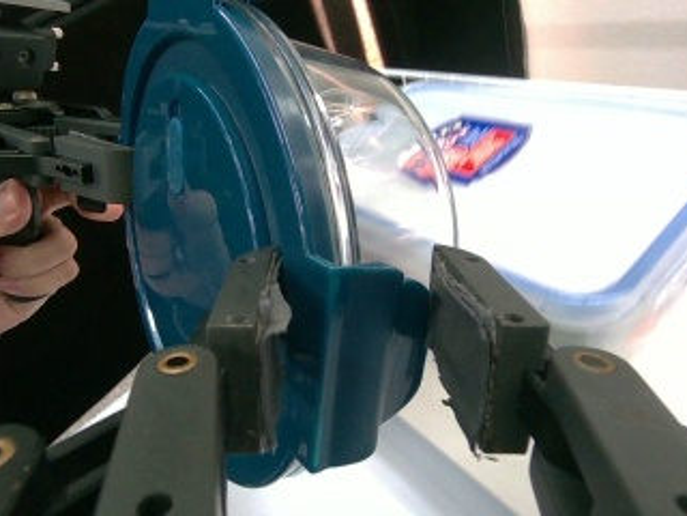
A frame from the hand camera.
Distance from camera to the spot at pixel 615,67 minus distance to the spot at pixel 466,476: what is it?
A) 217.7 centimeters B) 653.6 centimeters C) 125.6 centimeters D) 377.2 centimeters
C

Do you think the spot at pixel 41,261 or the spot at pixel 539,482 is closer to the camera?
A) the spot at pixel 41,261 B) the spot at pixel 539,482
B

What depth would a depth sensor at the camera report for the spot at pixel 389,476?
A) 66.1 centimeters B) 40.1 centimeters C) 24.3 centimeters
B

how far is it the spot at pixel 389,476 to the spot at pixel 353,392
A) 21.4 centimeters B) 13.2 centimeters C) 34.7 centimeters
C

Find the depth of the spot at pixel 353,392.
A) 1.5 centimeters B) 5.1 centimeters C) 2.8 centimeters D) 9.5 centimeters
D

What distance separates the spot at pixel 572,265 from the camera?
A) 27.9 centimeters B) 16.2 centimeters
B

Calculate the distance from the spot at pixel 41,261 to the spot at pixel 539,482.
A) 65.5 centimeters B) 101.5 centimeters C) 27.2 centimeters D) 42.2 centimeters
C

